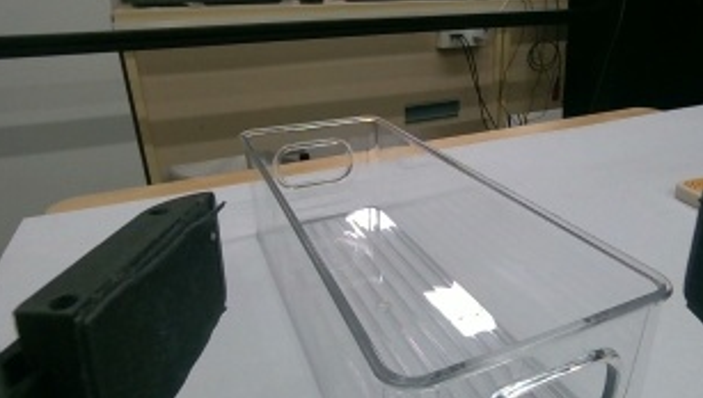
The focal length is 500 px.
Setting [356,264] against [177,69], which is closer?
[356,264]

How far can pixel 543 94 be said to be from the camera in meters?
1.864

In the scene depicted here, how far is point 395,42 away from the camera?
156.7cm

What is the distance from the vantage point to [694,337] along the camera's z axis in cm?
22.8

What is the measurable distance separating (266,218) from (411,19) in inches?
41.00

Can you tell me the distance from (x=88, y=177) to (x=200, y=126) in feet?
1.038

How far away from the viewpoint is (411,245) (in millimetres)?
326

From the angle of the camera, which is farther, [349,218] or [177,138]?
[177,138]

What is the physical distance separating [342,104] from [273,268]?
1343 millimetres

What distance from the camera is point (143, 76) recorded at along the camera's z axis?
4.499 feet

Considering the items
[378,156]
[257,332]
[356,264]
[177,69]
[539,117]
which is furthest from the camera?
[539,117]

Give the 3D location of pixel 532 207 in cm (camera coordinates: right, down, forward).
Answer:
(7.7, 0.3, 20.4)

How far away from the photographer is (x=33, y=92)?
4.176 feet

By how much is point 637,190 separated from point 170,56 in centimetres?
128.0

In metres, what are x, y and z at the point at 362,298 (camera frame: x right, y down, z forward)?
(0.007, 0.055, 0.278)

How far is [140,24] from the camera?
1302 millimetres

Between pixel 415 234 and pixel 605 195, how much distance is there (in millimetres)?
179

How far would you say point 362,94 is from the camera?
160.4 centimetres

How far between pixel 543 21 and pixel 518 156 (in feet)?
3.427

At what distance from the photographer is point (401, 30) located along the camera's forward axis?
1.205 metres

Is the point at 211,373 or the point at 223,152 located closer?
the point at 211,373

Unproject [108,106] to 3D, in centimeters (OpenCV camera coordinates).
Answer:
(-62.8, -24.3, 133.9)

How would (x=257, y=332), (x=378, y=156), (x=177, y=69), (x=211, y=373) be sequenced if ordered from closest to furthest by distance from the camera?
1. (x=211, y=373)
2. (x=257, y=332)
3. (x=378, y=156)
4. (x=177, y=69)
